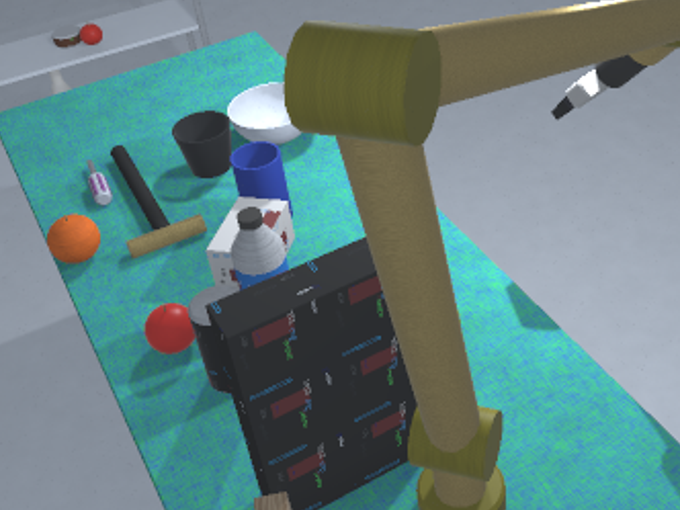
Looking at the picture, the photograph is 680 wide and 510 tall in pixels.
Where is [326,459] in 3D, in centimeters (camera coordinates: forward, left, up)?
(101.2, 1.3, -20.9)

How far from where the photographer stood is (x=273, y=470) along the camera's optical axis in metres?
0.981

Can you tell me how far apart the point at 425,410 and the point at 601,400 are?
1.057ft

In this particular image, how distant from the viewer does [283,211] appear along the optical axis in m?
1.357

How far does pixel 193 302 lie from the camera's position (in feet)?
3.761

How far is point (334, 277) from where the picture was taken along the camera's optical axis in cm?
90.1

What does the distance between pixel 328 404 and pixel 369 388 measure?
0.149 feet

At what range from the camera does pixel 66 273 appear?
141.6 cm

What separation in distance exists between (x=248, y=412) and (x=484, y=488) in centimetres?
25.6

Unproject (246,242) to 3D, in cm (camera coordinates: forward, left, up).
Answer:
(118.9, 11.1, 1.5)

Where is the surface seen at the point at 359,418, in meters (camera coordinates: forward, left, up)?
(1.001, -0.020, -0.166)

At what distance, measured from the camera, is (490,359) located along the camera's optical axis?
1178 millimetres

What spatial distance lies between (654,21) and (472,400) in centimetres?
39.5

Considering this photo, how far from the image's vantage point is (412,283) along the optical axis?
713 millimetres

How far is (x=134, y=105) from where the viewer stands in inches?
69.17

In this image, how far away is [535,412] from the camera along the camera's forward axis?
1.106 metres

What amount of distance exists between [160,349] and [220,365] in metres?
0.111
